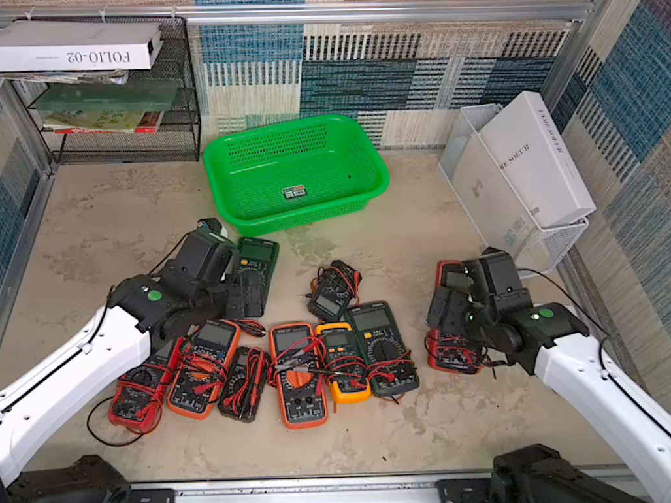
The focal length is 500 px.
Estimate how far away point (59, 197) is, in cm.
115.8
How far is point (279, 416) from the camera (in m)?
0.83
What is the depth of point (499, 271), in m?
0.65
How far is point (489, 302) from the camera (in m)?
0.64
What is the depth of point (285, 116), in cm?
118.8
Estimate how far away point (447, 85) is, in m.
1.13
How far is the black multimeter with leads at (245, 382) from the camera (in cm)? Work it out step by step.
Edges: (236, 417), (254, 348)
Actual size ≈ 11.6 cm
Size in pixels = √((254 − 236)² + (417 − 348)²) = 71 px
Depth = focal length × actual size / size in pixels = 500 × 11.6 / 71 = 81.7 cm
